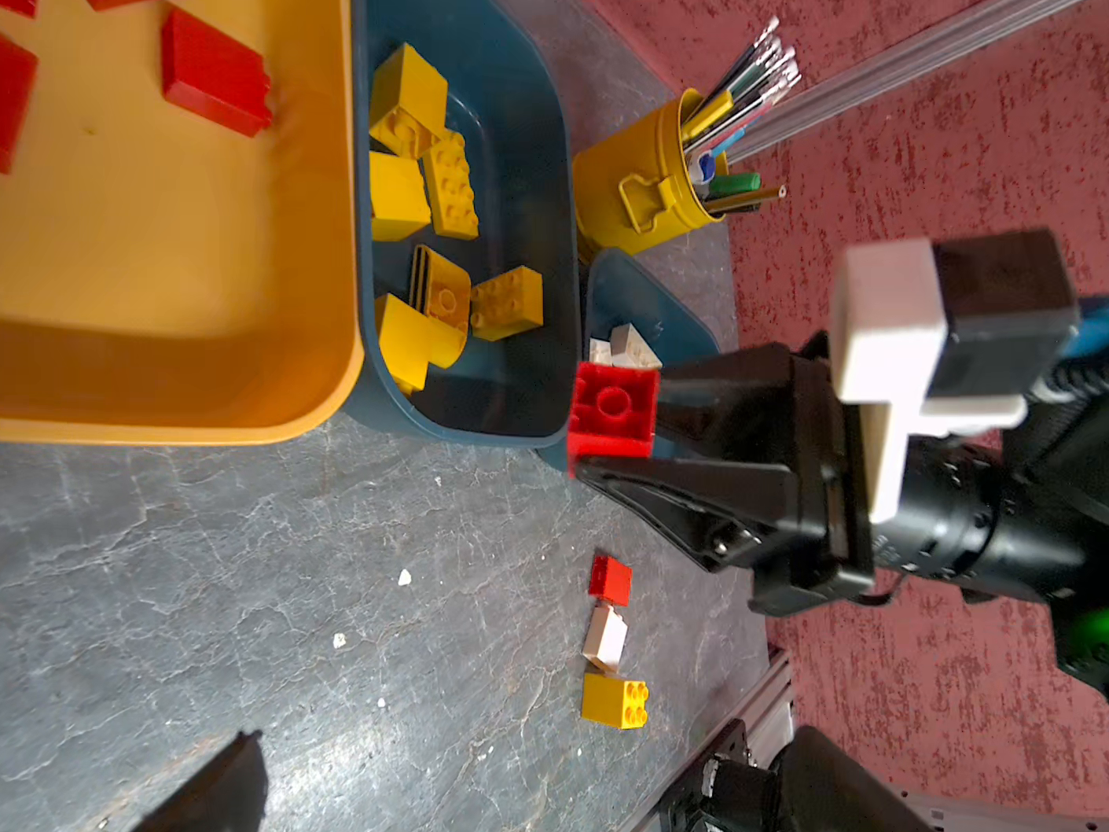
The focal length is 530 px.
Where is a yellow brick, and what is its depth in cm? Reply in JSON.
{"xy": [508, 299], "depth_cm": 34.0}
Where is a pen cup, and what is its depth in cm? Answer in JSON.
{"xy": [639, 208], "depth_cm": 41.2}
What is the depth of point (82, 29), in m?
0.213
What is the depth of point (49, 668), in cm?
19.3
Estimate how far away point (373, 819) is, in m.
0.284
